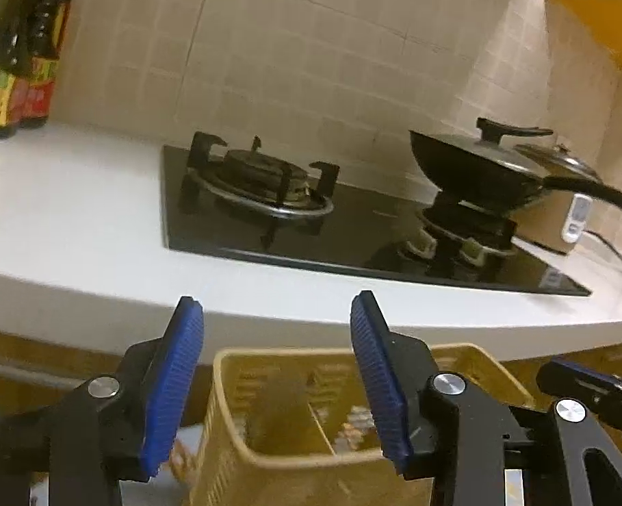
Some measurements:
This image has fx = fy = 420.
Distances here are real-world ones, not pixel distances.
Straight-line distance, the spot at pixel <13, 427> to the spot at pixel <269, 137>: eighty-four centimetres.
Depth-wise, of the spot at pixel <336, 482> and the spot at pixel <289, 118>, the nearer is the spot at pixel <336, 482>.
A string stretched from the spot at pixel <113, 222> to the spot at pixel <289, 118> would measure fifty-seven centimetres.
The spot at pixel <269, 137> appears at a camera distance of eighty-five centimetres.
The spot at pixel <503, 81> appears at a camera distance of one hundred centimetres.
